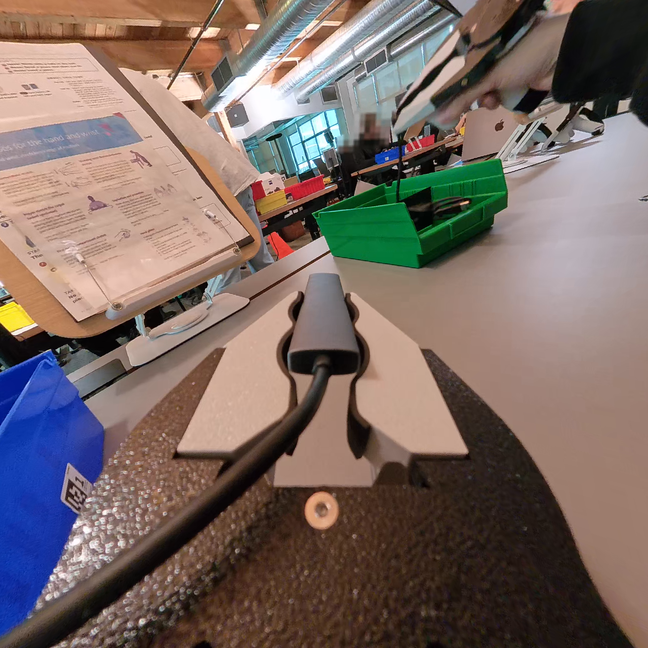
1. For the log: distance between the spot at pixel x=306, y=376 and the grey table at x=525, y=315 in cm?
21.9 centimeters
2. Looking at this photo, what's the depth of the white document stand at x=182, y=326 in cm?
50.6 centimeters
3. Tell me how far into the scene the grey table at x=525, y=315 sits, measured from the camera. Report lengths in cm.
25.6 centimeters
